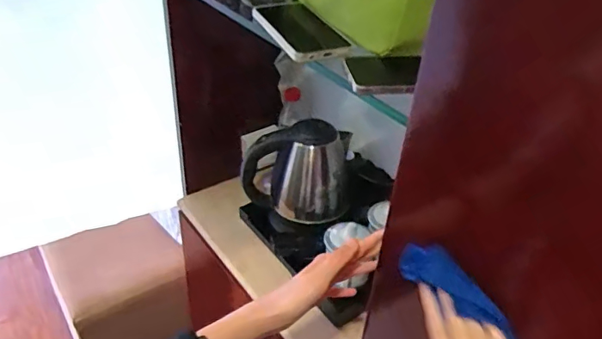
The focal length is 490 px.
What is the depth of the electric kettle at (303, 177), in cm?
95.1
